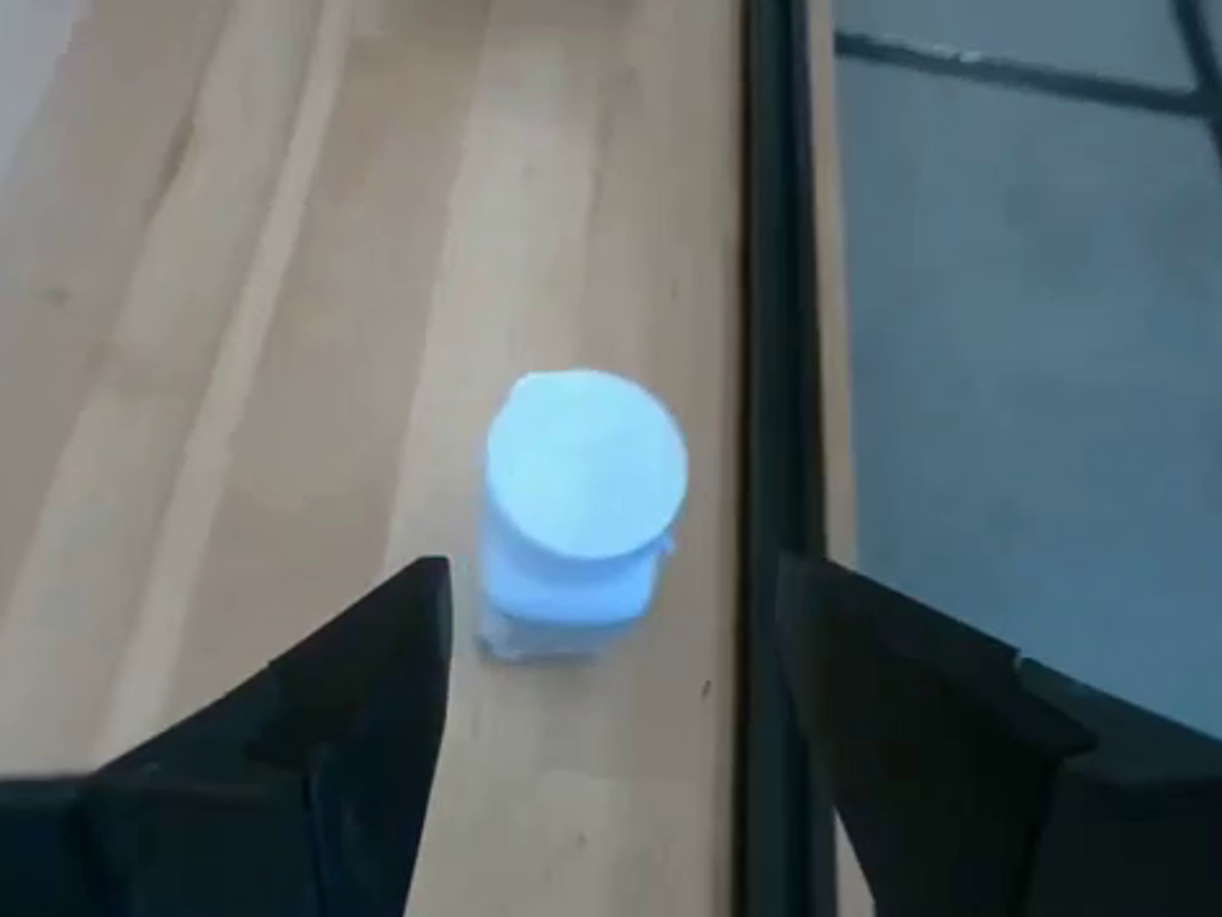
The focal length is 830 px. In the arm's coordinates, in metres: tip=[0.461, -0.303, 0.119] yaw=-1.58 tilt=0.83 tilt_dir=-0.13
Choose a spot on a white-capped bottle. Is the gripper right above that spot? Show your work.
White-capped bottle: at (581, 517)
Going straight down, the gripper lands at: (530, 727)
Offset right in the picture ≈ 0.000 m
Offset up in the picture ≈ 0.027 m
Picture right, in the arm's axes = (cos(yaw), sin(yaw)) = (cos(-1.58), sin(-1.58)) = (-0.009, -1.000)
Picture up, in the arm's axes = (-sin(yaw), cos(yaw)) = (1.000, -0.009)
Move = offset right × picture right + offset up × picture up = 0.000 × (-0.009, -1.000) + 0.027 × (1.000, -0.009) = (0.027, 0.000) m
Target = tip + move = (0.461, -0.303) + (0.027, 0.000) = (0.488, -0.303) m
Distance to move = √(0.027² + 0.000²) = 0.027 m
Lined up (within 0.02 m)? 0.027 ≥ 0.02, so no
